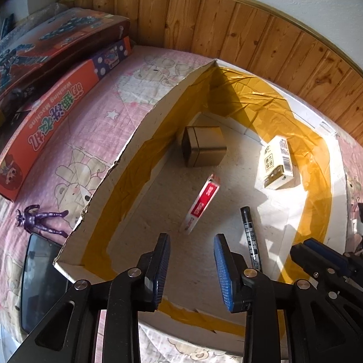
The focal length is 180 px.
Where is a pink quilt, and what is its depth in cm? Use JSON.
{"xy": [82, 124], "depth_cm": 26.8}
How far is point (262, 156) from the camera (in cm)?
29.9
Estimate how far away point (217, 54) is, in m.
0.411
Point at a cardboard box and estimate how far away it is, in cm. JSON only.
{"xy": [135, 139], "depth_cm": 14.0}
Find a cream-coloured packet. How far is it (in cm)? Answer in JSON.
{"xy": [277, 162], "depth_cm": 24.6}
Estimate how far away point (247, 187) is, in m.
0.271
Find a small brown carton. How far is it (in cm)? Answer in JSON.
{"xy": [203, 144], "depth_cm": 23.0}
